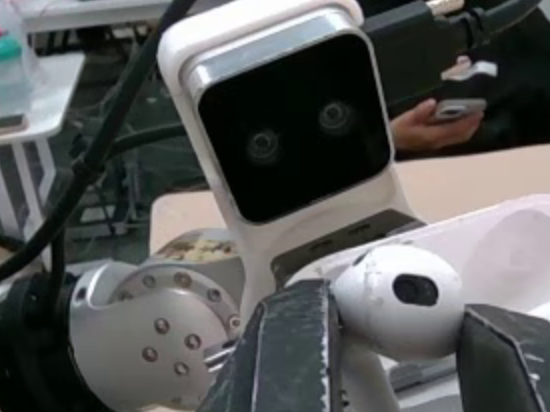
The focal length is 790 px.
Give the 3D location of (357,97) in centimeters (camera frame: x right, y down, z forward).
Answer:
(1.8, -2.4, 17.5)

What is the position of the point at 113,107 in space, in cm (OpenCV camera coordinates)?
(-4.4, -2.7, 22.3)

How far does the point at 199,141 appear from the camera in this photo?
175 mm

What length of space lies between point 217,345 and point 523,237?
15.7cm

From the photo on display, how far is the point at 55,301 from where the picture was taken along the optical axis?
28.1 cm

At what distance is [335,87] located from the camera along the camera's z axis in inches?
6.78

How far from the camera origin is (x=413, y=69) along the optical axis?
18.9cm

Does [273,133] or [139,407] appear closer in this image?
[273,133]

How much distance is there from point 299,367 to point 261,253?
118 millimetres

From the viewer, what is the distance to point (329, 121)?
0.578 feet

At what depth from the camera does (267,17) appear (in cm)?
17.3

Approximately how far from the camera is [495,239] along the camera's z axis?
0.124 meters

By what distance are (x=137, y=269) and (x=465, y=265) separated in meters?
0.172

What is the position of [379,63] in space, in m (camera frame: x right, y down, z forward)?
(0.024, -0.033, 0.186)

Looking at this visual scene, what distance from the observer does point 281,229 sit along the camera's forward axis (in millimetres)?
188

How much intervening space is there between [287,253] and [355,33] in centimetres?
5.6

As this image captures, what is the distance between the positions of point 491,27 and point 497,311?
120 mm

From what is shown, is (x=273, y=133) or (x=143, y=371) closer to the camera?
(x=273, y=133)

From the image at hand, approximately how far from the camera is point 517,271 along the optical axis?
0.409 ft
